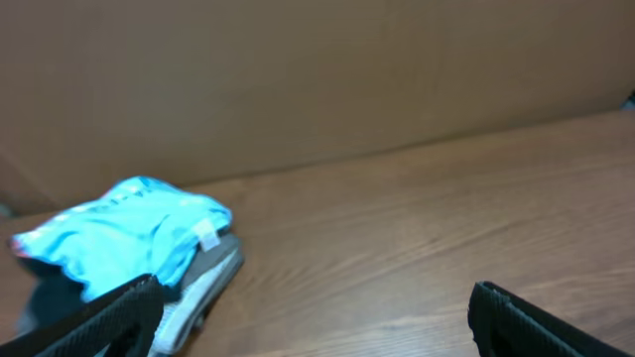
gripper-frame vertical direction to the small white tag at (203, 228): down
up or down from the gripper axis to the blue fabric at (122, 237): down
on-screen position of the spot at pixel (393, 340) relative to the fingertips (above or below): below
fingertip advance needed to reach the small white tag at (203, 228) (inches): 13.2
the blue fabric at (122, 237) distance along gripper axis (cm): 27.5
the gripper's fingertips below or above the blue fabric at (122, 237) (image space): below
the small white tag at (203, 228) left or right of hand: left
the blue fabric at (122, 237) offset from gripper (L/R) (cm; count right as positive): -26.0
